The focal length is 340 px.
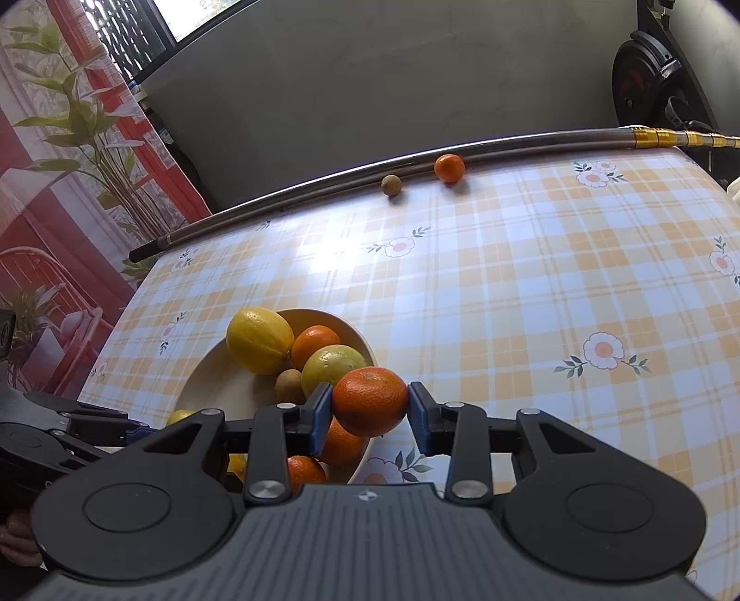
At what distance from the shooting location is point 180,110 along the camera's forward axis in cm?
132.2

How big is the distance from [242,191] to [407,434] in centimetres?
174.7

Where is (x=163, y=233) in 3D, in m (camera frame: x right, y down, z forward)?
(-0.625, -0.221, 0.914)

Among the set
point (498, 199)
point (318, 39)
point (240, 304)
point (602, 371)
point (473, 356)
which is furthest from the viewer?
point (318, 39)

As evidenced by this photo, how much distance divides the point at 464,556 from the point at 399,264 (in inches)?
11.92

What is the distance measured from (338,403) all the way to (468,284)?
0.614 ft

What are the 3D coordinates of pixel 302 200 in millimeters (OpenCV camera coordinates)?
(-98, -157, 497)

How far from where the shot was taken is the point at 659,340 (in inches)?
7.11

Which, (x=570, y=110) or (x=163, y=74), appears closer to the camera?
(x=570, y=110)

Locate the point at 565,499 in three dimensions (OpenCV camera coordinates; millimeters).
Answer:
(36, 35, 48)

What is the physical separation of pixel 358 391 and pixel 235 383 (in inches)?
8.19

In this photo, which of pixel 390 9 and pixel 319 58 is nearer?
pixel 390 9

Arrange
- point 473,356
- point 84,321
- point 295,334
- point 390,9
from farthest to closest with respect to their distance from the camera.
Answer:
point 390,9 > point 84,321 > point 295,334 > point 473,356

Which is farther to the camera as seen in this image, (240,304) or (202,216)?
(202,216)

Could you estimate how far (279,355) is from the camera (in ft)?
0.848

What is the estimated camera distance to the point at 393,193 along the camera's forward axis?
0.415m

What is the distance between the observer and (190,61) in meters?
1.128

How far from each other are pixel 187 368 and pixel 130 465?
331 millimetres

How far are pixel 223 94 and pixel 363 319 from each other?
4.967 feet

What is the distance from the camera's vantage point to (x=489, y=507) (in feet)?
0.175

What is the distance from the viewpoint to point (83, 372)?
2.219ft

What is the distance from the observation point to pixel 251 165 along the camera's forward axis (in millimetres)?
1546

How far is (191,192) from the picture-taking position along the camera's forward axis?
0.988 meters
